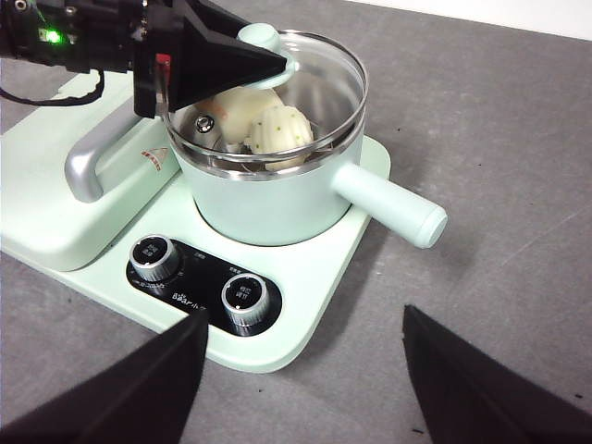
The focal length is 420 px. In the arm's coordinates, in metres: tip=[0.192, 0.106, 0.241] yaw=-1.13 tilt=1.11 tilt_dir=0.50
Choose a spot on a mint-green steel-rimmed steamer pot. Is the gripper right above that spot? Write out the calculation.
Mint-green steel-rimmed steamer pot: pixel (257, 205)
Spot straight below the gripper: below the picture
Offset right in the picture ≈ -0.046 m
Offset up in the picture ≈ 0.153 m
Picture right, in the arm's axes = (cos(yaw), sin(yaw)) = (cos(-1.13), sin(-1.13)) = (0.427, -0.904)
Picture up, in the arm's axes = (-sin(yaw), cos(yaw)) = (0.904, 0.427)
Move = offset right × picture right + offset up × picture up = -0.046 × (0.427, -0.904) + 0.153 × (0.904, 0.427) = (0.119, 0.107) m
New position = tip + move = (0.192, 0.106) + (0.119, 0.107) = (0.311, 0.213) m
Distance to move = √(0.119² + 0.107²) = 0.160 m
Lined up (within 0.02 m)? 0.160 ≥ 0.02, so no
